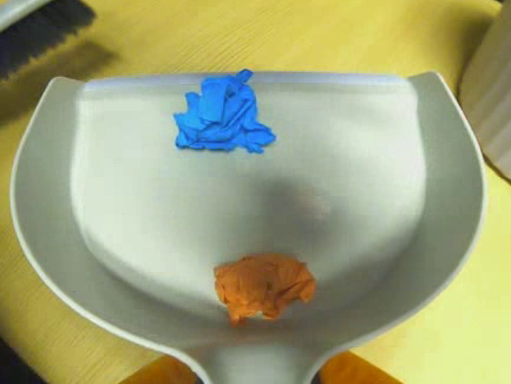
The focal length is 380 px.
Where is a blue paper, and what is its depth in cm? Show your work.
Pixel: (221, 124)
Opposite edges: (175, 115), (256, 111)
Size in the image = sqrt((256 - 175)**2 + (115 - 111)**2) = 81 px
Real size ~ 4.0 cm
Depth = focal length * real size / size in the image = 380 * 4.0 / 81 = 18.8 cm
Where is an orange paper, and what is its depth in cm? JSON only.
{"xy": [262, 281], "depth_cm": 14.7}
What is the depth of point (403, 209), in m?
0.161
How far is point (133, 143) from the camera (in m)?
0.179
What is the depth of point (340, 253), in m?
0.155
